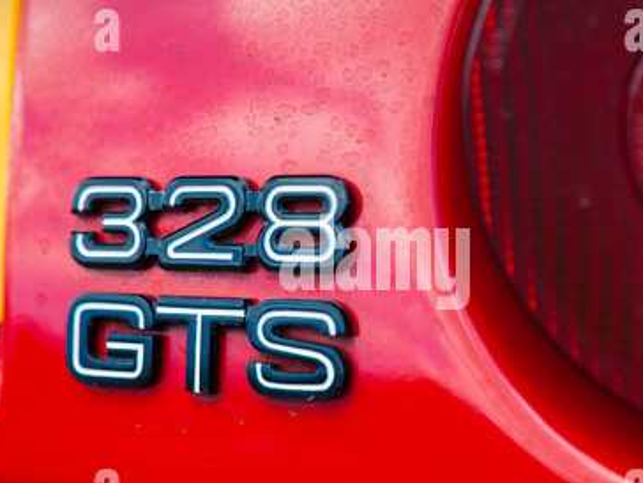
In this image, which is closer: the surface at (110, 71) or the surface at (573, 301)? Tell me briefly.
The surface at (573, 301) is in front.

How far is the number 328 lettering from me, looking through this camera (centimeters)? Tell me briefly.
It's about 30.4 cm away.

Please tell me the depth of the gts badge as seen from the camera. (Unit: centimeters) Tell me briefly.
Its depth is about 30.4 cm.

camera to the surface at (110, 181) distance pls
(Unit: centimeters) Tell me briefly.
The depth is 32.0 cm.

